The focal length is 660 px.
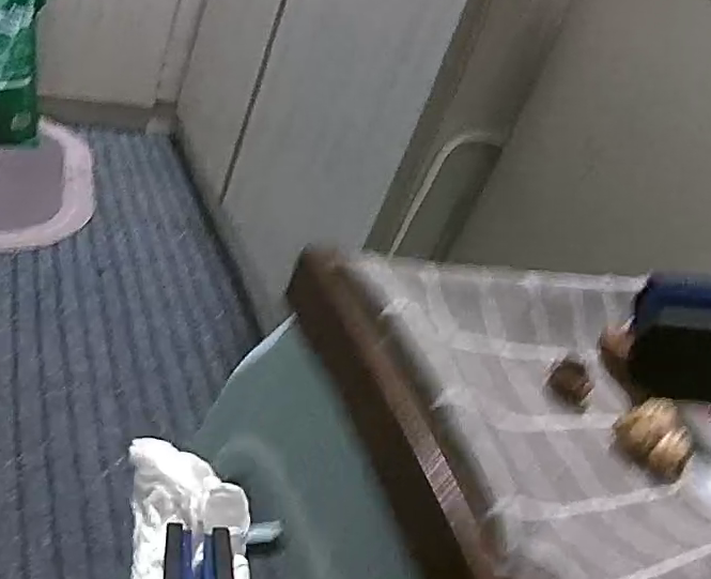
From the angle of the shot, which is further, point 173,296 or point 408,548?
point 173,296

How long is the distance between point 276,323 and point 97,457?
1.077 feet

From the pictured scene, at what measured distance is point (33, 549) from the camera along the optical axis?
542mm

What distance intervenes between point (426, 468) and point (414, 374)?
38 mm

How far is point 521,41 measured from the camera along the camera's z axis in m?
0.61

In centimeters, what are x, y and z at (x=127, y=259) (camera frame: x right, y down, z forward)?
(-35.8, -5.2, 100.1)

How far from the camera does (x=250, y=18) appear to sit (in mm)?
1067

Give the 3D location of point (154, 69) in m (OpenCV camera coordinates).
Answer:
(-0.418, -0.497, 1.350)

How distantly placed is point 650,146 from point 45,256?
0.84 meters

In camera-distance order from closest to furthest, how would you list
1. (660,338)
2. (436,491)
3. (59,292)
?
(660,338), (436,491), (59,292)

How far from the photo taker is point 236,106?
43.08 inches

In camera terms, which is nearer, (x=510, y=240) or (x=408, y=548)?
(x=408, y=548)

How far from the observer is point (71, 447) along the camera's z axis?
66.3 centimetres

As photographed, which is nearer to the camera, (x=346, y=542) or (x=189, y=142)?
(x=346, y=542)

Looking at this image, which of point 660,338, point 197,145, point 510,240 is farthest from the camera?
point 197,145

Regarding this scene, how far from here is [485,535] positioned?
17.1 centimetres

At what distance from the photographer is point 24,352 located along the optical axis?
74.6 cm

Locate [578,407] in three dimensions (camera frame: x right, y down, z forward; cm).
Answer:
(9.9, 4.7, 27.3)

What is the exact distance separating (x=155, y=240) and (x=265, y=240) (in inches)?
9.51

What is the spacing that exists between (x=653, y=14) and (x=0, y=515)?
76.0 centimetres

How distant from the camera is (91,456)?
666mm

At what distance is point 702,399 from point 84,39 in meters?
1.39

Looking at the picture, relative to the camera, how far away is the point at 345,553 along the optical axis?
0.22 meters
